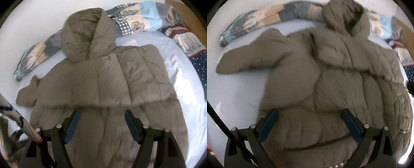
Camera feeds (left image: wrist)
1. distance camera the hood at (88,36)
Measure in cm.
Maybe 32.3 cm.
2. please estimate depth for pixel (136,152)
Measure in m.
Maybe 0.105 m.
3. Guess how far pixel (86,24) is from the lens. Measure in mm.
Somewhere near 294 mm.
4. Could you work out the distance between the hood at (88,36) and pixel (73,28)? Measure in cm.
Just about 8.7 cm.
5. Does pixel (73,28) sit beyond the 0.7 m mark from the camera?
no
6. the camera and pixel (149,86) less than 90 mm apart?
no
